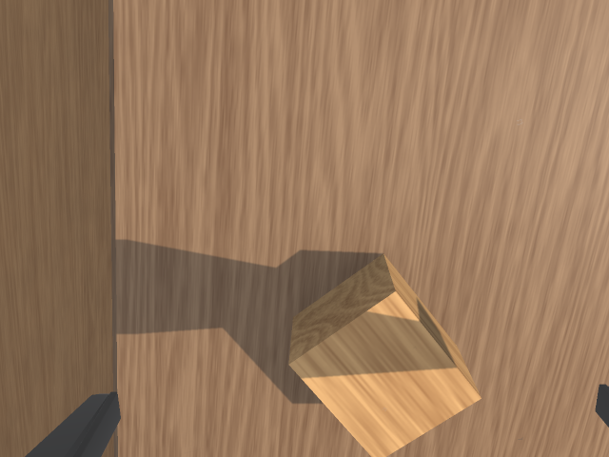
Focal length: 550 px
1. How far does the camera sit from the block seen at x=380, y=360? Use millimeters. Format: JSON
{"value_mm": 134}
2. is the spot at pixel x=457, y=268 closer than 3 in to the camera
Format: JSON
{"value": false}
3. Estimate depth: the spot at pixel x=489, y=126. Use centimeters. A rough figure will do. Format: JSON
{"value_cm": 14}
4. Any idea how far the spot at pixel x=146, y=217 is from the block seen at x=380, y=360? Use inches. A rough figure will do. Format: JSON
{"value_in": 3}
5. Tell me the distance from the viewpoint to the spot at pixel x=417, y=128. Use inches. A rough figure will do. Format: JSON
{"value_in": 6}
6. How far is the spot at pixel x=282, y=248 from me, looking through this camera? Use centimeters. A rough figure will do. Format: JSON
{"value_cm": 15}
